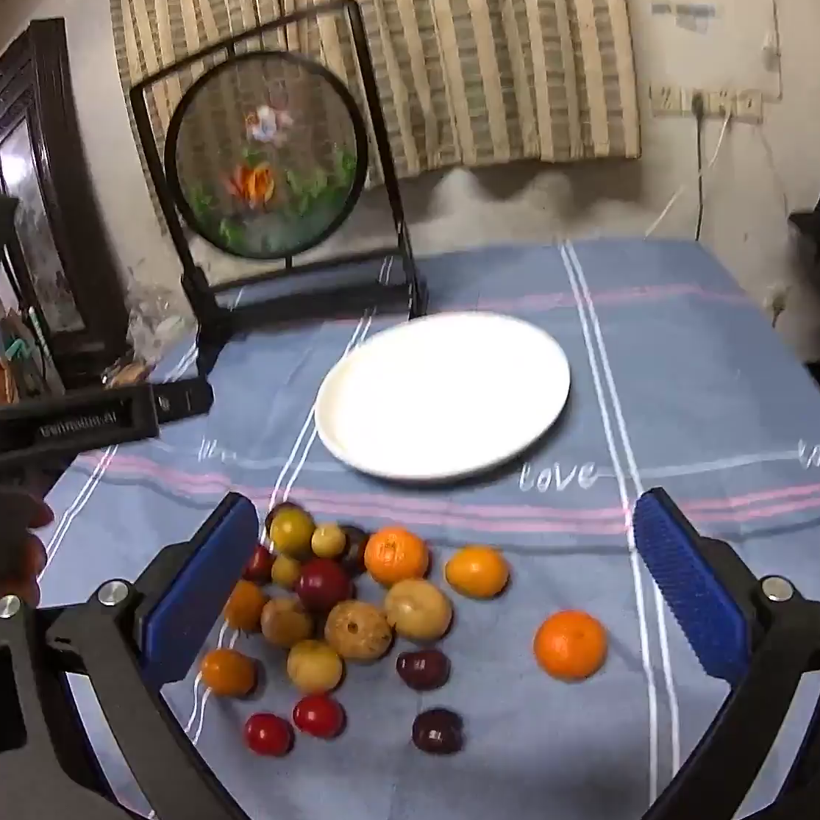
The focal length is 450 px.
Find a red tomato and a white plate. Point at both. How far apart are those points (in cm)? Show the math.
Red tomato: pixel (321, 716), depth ≈ 20.8 cm
White plate: pixel (443, 394), depth ≈ 48.5 cm
Offset across the image ≈ 20.0 cm
Depth offset = 48.5 - 20.8 = 27.7 cm
Distance = √(offset across the image² + depth offset²) = √(20.0² + 27.7²) = 34.2 cm
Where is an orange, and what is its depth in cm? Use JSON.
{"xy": [570, 646], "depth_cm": 22.3}
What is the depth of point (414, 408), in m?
0.475
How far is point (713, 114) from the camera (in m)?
0.915
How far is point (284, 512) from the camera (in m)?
0.330
